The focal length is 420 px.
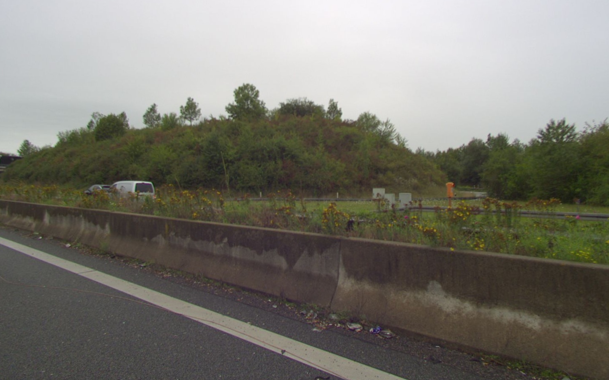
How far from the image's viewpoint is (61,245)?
31.3 ft

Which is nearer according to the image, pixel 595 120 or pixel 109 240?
pixel 109 240

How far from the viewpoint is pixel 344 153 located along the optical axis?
68.3 m

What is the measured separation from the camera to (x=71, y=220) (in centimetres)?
994

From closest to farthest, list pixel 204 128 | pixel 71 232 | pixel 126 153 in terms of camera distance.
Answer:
pixel 71 232, pixel 126 153, pixel 204 128

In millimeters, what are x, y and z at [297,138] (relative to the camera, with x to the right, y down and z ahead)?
(-1205, -8052, 66912)

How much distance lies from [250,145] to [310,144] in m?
12.0

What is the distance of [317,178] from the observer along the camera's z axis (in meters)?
58.3

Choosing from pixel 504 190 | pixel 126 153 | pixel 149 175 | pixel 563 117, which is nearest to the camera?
pixel 563 117

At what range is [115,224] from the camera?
330 inches

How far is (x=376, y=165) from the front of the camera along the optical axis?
64.5 m

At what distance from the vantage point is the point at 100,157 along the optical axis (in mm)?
74043

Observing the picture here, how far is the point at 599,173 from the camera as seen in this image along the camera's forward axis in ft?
116

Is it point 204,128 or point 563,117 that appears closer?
point 563,117

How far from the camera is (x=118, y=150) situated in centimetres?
7014

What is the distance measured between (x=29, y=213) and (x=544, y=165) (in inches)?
1506

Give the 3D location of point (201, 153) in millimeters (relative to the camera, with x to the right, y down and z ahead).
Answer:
(-15738, -5341, 63088)

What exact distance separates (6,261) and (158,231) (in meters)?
3.05

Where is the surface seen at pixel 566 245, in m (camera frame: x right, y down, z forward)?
(2.39, 0.49, 4.03)

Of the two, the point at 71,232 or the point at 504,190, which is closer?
the point at 71,232

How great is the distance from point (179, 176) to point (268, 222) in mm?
54990

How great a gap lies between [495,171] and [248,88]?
47.0 meters

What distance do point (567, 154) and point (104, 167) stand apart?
210 ft
